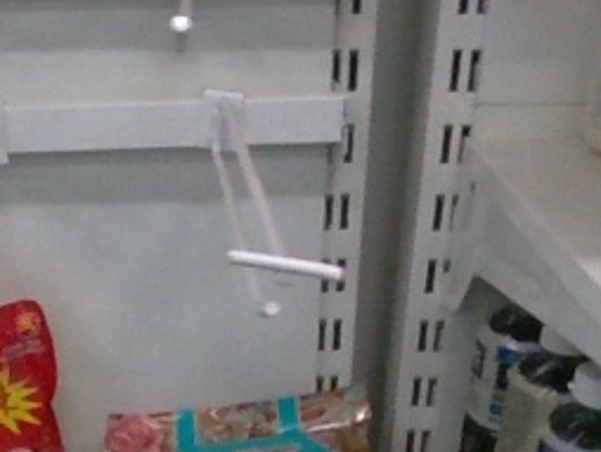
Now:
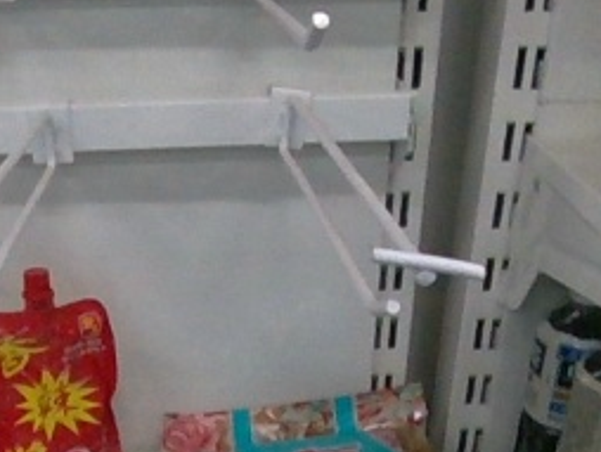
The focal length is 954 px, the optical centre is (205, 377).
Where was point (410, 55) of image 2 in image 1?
[345, 57]
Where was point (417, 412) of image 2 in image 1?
[360, 414]
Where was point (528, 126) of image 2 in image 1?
[466, 129]
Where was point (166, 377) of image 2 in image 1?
[113, 378]
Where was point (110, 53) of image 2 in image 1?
[43, 55]
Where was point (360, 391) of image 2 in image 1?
[305, 393]
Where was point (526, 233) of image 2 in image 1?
[465, 235]
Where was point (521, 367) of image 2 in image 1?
[464, 370]
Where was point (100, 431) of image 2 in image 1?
[42, 431]
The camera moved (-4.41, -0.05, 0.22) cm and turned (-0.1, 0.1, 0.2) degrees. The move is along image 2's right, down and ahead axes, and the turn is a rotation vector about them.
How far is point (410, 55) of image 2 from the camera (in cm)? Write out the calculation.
Match in image 1: (345, 57)
Lens distortion: small
With the camera's turn undone = (345, 57) rotated by (0.1, -0.1, -0.2) degrees = (342, 55)
Disparity in x = 342 - 410 = -68 px
Pixels from centre = 342 - 205 = 137 px
Depth = (focal length × move right - pixels from centre × move ahead) / disparity = (954 × (-4.41) - 137 × 0.22) / (-68) = (-4207.14 - 30.14) / (-68) = -4237.28 / (-68) = 62.3 cm
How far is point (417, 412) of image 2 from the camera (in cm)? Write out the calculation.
Match in image 1: (360, 414)
Lens distortion: small
With the camera's turn undone = (360, 414) rotated by (0.1, -0.1, -0.2) degrees = (358, 412)
Disparity in x = 358 - 417 = -59 px
Pixels from centre = 358 - 205 = 153 px
Depth = (focal length × move right - pixels from centre × move ahead) / disparity = (954 × (-4.41) - 153 × 0.22) / (-59) = (-4207.14 - 33.66) / (-59) = -4240.8 / (-59) = 71.9 cm
